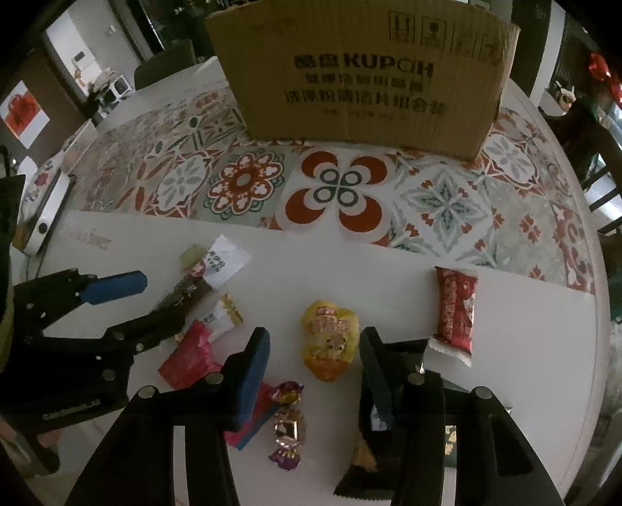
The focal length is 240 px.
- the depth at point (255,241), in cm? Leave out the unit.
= 18.4
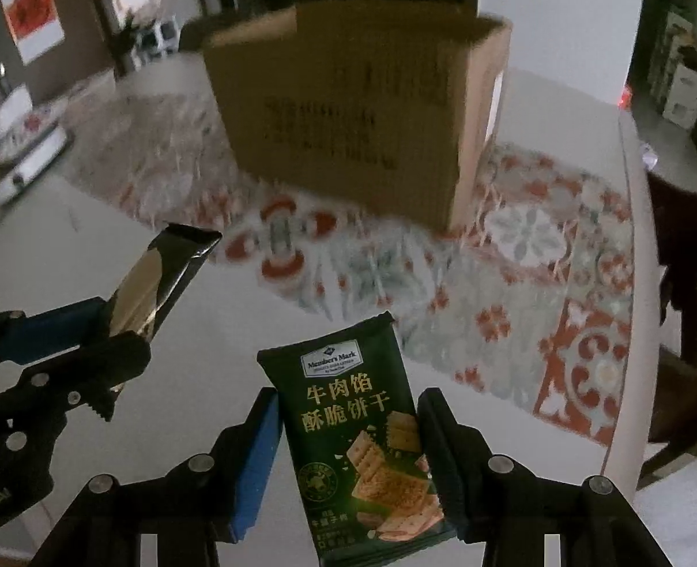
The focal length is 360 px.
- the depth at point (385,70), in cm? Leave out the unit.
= 19.0
